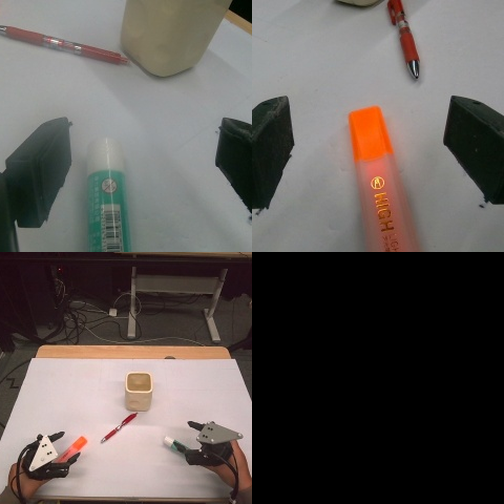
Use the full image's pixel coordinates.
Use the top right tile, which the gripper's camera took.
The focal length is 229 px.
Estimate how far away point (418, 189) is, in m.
0.129
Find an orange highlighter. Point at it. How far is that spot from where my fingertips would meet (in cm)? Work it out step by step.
Where the fingertips would meet: pixel (367, 116), depth ≈ 10.8 cm
Orange highlighter: pixel (376, 173), depth ≈ 12.5 cm
Ahead = object depth - fingertip depth = 12.5 - 10.8 = 1.7 cm
Right of the fingertips ≈ 0.6 cm
Down from the fingertips ≈ 3.1 cm
Distance = sqrt(ahead^2 + right^2 + down^2) = sqrt(1.7^2 + 0.6^2 + 3.1^2) = 3.6 cm
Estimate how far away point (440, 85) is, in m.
0.172
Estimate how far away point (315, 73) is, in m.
0.215
